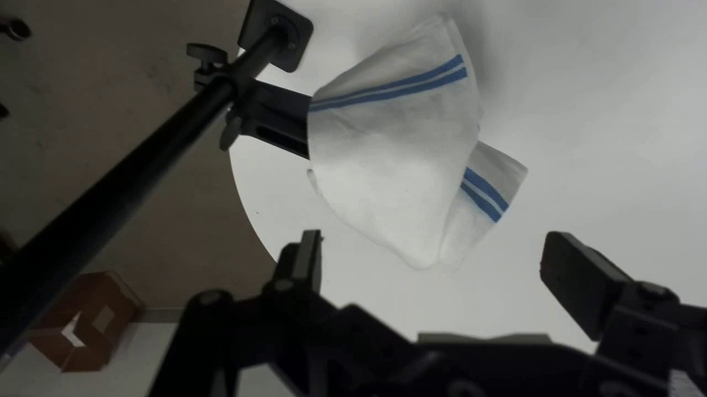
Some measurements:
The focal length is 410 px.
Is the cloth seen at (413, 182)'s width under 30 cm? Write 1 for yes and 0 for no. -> 1
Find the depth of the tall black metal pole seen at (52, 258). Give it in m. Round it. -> ~0.21 m.
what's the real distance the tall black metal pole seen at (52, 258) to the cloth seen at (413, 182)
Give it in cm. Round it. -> ~24 cm.
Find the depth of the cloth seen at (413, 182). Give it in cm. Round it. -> ~32 cm.
